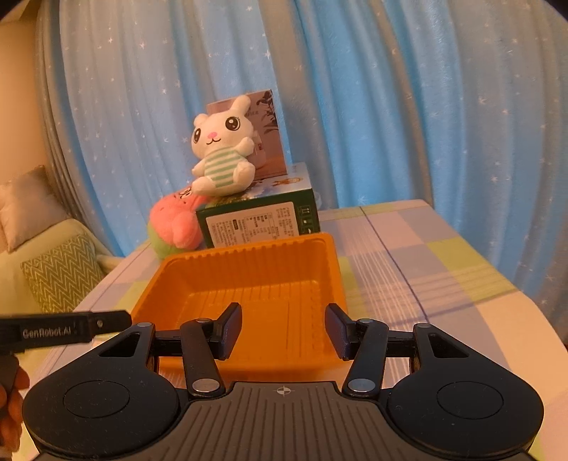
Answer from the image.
Input: What's the depth to point <384, 194>? Give it in centimeters. Return JSON.
Output: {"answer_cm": 72.8}
Input: Find which of point <109, 393> and point <501, 166> lies farther from the camera. Return JSON.
Output: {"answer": "point <501, 166>"}
Input: In this picture, how far from the camera is point <454, 59>? Give it in centimeters. Return JSON.
Output: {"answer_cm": 45.2}
Input: What's the depth to point <272, 139>? Give it in centimeters. Return JSON.
Output: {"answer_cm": 51.2}
Input: Estimate the camera's range to point <135, 262>. Give it in centimeters. Return JSON.
Output: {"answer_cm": 61.6}
Input: What's the z-distance of point <194, 363> from the camera? Give it in centimeters. Return JSON.
Output: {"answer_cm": 6.7}
